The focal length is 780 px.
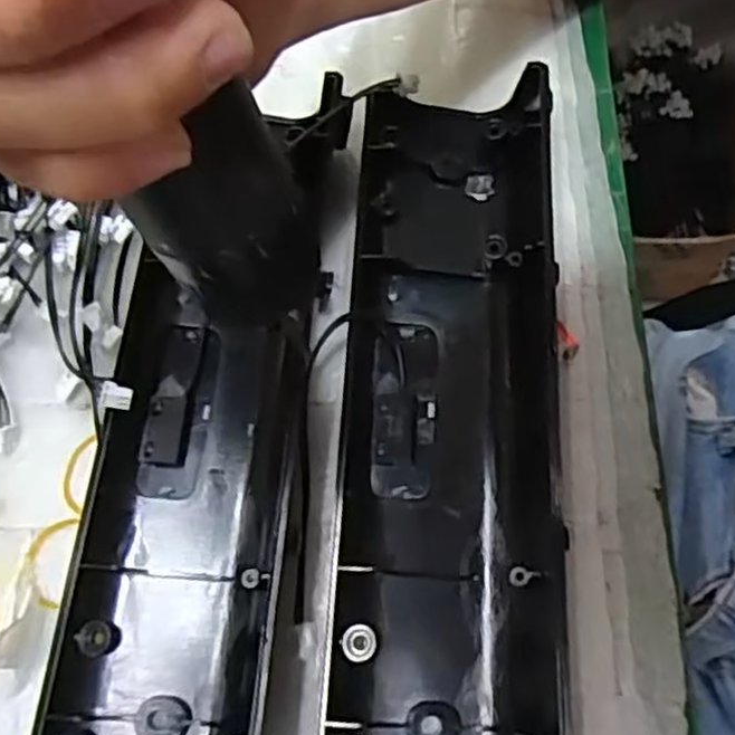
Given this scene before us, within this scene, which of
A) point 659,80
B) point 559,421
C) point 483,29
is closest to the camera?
point 559,421

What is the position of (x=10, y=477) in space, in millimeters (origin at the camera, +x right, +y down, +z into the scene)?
(-123, 37, 282)

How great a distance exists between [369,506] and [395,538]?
0.044 ft

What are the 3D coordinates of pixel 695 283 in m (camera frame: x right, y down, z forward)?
(0.433, -0.114, 1.007)

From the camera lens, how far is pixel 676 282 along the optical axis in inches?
39.20

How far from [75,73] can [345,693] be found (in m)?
0.193

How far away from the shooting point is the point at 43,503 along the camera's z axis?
0.913ft

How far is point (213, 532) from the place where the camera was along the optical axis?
0.875 feet

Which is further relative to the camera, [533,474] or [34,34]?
[533,474]

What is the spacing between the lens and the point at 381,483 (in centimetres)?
26.3

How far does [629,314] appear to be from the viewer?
0.937 ft

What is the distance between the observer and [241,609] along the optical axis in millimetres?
258

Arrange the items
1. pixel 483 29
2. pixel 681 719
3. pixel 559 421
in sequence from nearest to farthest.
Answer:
1. pixel 681 719
2. pixel 559 421
3. pixel 483 29

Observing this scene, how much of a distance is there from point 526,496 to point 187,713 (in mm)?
124

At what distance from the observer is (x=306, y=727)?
0.246 meters

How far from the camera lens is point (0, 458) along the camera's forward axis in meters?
0.284

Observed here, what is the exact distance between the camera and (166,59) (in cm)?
11.5

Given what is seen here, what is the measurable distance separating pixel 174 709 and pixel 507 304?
17.0 cm

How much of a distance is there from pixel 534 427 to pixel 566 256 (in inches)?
2.72

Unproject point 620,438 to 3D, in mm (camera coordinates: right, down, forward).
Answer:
(88, 23, 270)

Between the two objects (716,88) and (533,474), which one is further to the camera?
(716,88)

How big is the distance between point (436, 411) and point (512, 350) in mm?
36

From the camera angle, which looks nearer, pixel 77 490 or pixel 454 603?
pixel 454 603
